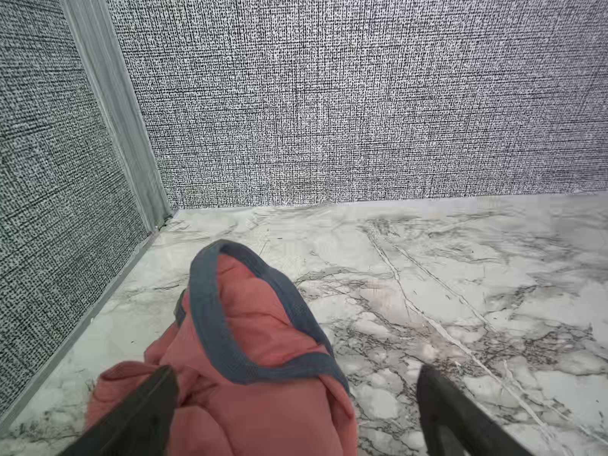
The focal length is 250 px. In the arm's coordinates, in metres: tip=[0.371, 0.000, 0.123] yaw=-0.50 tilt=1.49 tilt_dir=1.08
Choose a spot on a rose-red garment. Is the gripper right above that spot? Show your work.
Rose-red garment: at (293, 415)
Where the gripper would land: (295, 439)
Error right in the picture ~ -0.001 m
Error up in the picture ~ 0.010 m
Picture right, in the arm's axes = (cos(yaw), sin(yaw)) = (cos(-0.50), sin(-0.50)) = (0.878, -0.479)
Picture up, in the arm's axes = (-sin(yaw), cos(yaw)) = (0.479, 0.878)
Move = error right * picture right + error up * picture up = -0.001 * (0.878, -0.479) + 0.010 * (0.479, 0.878) = (0.004, 0.009) m
New position = tip + move = (0.371, 0.000) + (0.004, 0.009) = (0.375, 0.009) m
Length of the move = sqrt(0.004**2 + 0.009**2) = 0.010 m
Lined up (within 0.02 m)? 0.010 < 0.02, so yes
